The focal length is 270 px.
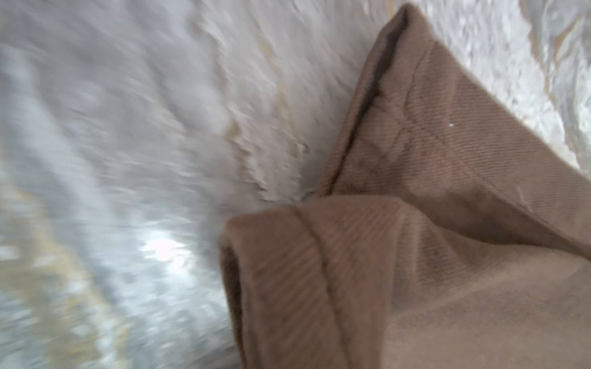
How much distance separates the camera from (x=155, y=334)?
11.1 cm

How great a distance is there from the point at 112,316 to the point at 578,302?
0.225 metres

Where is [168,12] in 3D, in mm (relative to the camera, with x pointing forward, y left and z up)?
(86, 39, 49)

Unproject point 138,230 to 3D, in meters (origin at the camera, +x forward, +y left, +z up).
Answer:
(0.100, 0.056, -0.015)

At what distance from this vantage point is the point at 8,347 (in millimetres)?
103

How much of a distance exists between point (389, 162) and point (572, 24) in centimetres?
9.8

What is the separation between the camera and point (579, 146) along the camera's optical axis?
12.2 cm

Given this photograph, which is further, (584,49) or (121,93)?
(584,49)

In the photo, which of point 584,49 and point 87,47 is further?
point 584,49

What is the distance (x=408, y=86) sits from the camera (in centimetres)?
9.9

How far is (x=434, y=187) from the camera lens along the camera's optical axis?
0.354 feet

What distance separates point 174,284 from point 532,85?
16.9 centimetres

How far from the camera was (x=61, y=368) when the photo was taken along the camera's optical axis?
4.25 inches

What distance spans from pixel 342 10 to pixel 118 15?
7.0 centimetres

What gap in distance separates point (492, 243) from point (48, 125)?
178 millimetres

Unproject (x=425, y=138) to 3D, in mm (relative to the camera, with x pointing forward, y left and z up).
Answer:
(103, -52, 17)

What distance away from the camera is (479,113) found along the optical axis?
0.347ft

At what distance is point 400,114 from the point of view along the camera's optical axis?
3.94 inches

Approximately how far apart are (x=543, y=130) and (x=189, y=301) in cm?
17.2

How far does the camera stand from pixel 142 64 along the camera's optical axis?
0.088 m
